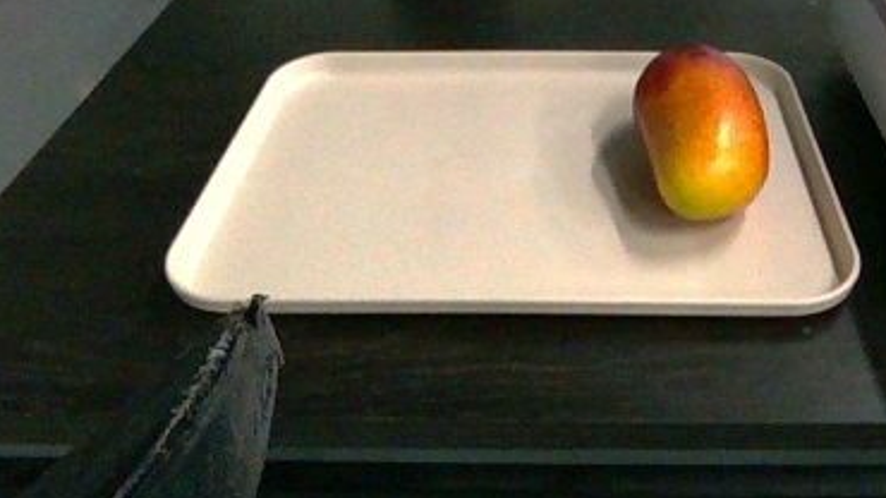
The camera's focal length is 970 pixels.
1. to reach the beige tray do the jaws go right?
No
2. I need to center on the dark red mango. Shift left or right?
Right
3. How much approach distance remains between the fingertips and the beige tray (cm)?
~32.3 cm
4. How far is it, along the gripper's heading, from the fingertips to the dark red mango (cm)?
~29.9 cm
